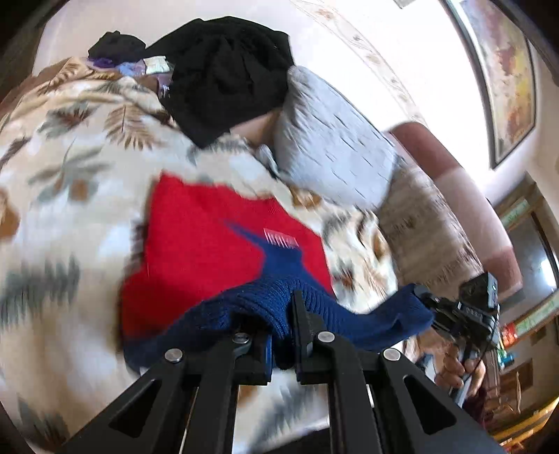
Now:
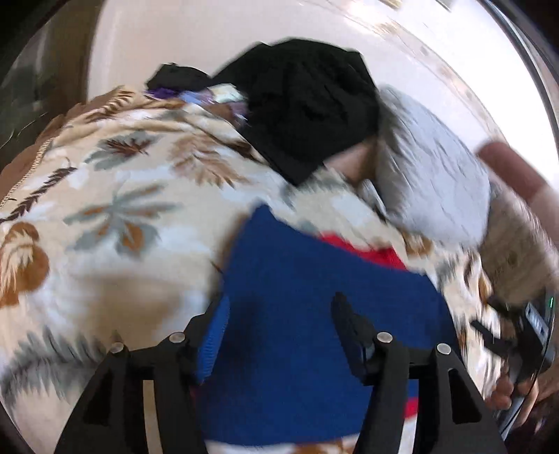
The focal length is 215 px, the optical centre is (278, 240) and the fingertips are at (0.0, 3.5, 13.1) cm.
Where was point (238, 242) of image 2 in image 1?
[153, 192]
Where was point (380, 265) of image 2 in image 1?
[265, 211]
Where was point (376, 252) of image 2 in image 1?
[262, 201]
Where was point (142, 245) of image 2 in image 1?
[85, 196]
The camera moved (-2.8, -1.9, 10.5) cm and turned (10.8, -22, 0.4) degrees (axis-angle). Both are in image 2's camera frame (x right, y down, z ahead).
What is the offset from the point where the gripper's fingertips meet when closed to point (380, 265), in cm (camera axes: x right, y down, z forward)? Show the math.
In image 1: (265, 211)
Lens distortion: too large to triangulate
Depth ≈ 30.2 cm
Right of the camera ≈ 15.7 cm
Down from the camera ≈ 3.8 cm
From the fingertips = (right, down, depth) - fingertips = (15.7, 3.8, 30.2) - (0.0, 3.5, 13.1) = (15.7, 0.3, 17.1) cm
Between the fingers? no
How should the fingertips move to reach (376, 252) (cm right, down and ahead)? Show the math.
In image 1: (262, 201)
Lens distortion: too large to triangulate
Depth ≈ 33.4 cm
Right of the camera ≈ 16.4 cm
Down from the camera ≈ 1.9 cm
From the fingertips = (right, down, depth) - fingertips = (16.4, 1.9, 33.4) - (0.0, 3.5, 13.1) = (16.4, -1.6, 20.3) cm
Between the fingers? no
